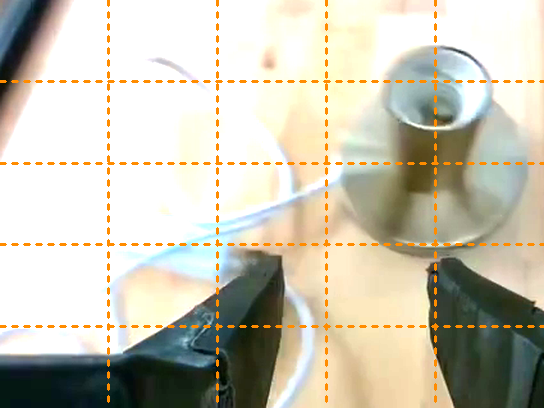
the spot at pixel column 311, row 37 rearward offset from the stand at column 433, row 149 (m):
0.12
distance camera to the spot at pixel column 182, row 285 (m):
0.24
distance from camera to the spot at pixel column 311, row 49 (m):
0.28
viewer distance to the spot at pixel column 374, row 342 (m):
0.20
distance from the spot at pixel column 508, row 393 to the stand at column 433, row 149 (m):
0.11
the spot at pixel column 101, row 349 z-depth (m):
0.24
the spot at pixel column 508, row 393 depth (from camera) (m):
0.06
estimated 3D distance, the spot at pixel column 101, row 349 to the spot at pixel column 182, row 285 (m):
0.05
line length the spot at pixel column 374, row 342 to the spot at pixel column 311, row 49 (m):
0.19
